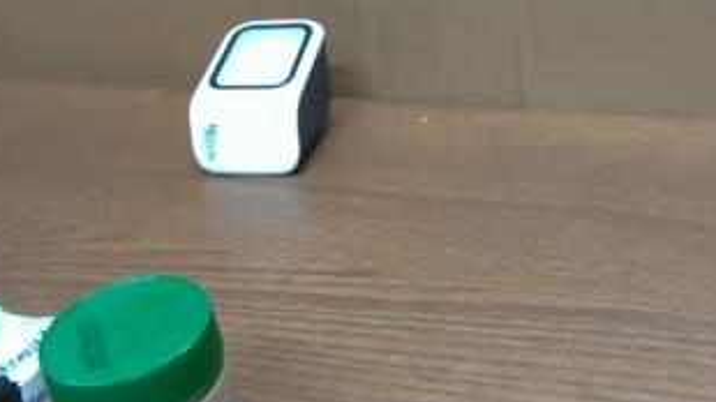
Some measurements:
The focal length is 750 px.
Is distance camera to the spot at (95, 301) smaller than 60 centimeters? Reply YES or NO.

YES.

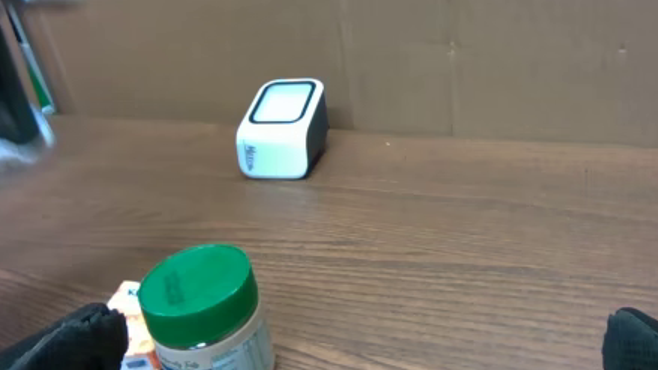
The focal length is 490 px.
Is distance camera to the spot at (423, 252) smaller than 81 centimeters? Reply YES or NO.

YES.

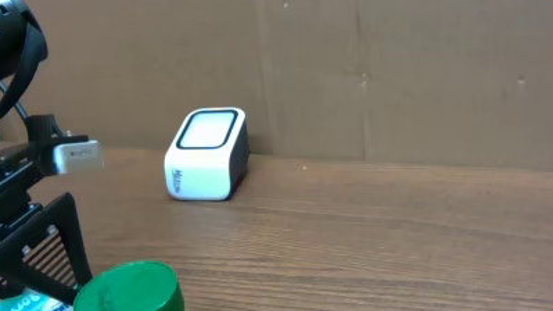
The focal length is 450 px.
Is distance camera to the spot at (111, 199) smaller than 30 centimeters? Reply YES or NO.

NO.

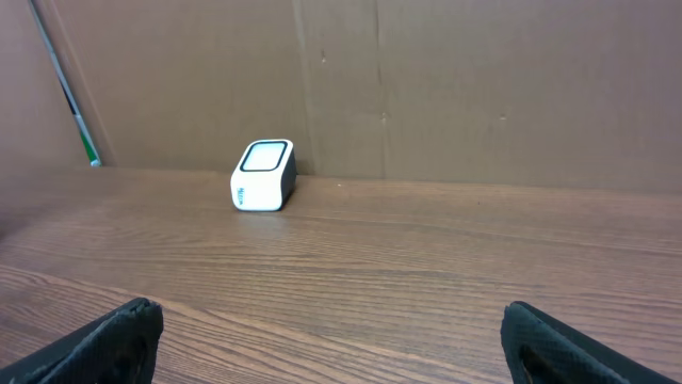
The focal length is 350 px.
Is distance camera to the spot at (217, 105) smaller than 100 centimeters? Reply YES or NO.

YES.

